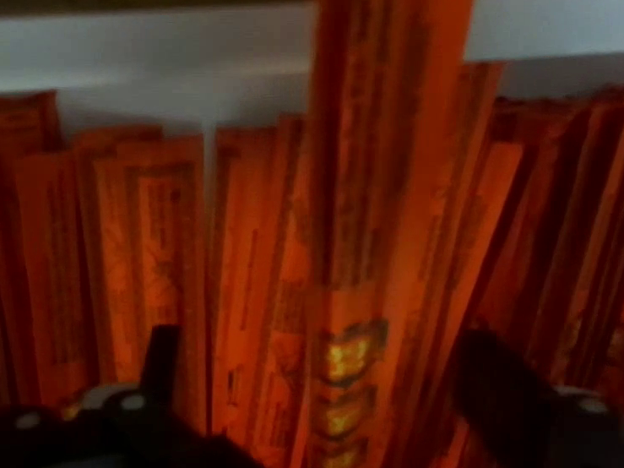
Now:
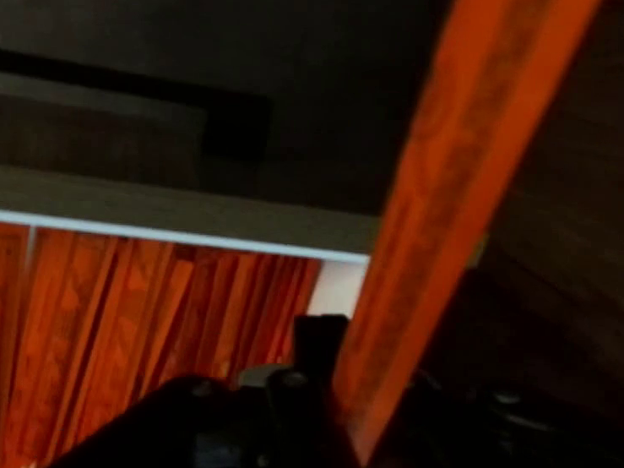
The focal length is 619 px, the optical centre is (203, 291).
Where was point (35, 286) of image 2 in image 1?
[230, 250]
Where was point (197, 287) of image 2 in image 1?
[536, 188]
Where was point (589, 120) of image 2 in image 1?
out of view
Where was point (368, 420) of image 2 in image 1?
on the gripper
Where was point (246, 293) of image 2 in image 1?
[618, 182]
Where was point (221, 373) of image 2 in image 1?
[573, 339]
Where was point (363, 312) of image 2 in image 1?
on the gripper
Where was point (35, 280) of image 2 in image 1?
[228, 238]
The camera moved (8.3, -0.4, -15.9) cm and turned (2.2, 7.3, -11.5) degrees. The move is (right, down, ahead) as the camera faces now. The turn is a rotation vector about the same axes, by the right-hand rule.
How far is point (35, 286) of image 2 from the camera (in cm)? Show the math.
Same point in image 1: (230, 250)
Lens distortion: small
Without the rotation = (230, 250) rotated by (-2.2, -7.3, 11.5) degrees = (157, 272)
Shift in x = 157 - 35 = 122 px
Pixels from centre = 157 - 203 = -46 px
Depth = (focal length * move right - pixels from centre * move ahead) / shift = (619 * 8.3 - (-46) * (-15.9)) / 122 = (5137.7 - 731.4) / 122 = 4406.3 / 122 = 36.1 cm
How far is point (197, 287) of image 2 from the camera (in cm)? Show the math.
Same point in image 1: (536, 188)
Lens distortion: small
Without the rotation = (536, 188) rotated by (-2.2, -7.3, 11.5) degrees = (450, 274)
Shift in x = 450 - 197 = 253 px
Pixels from centre = 450 - 203 = 247 px
Depth = (focal length * move right - pixels from centre * move ahead) / shift = (619 * 8.3 - 247 * (-15.9)) / 253 = (5137.7 - (-3927.3)) / 253 = 9065 / 253 = 35.8 cm
